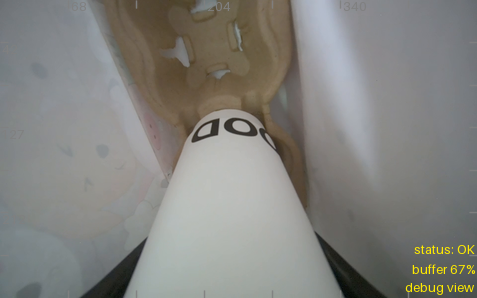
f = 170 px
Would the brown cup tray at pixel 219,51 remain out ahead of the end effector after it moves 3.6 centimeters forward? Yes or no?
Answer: yes
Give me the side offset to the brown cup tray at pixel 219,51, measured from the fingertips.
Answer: left by 0.8 centimeters
